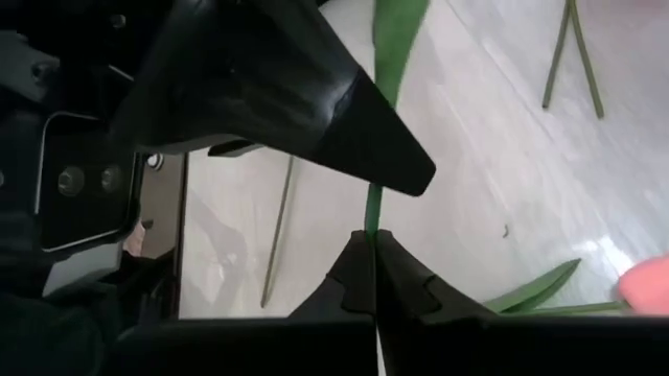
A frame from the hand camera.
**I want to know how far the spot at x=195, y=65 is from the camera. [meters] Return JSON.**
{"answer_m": 0.077}

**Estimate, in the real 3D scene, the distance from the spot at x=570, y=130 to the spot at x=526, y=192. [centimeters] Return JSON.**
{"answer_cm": 6.1}

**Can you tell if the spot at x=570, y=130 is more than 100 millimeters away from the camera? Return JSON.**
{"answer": true}

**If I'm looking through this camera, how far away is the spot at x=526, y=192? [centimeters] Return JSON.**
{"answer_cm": 26.4}

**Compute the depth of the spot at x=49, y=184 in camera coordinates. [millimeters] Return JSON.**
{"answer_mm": 95}

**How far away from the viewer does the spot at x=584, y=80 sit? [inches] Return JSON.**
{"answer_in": 10.8}

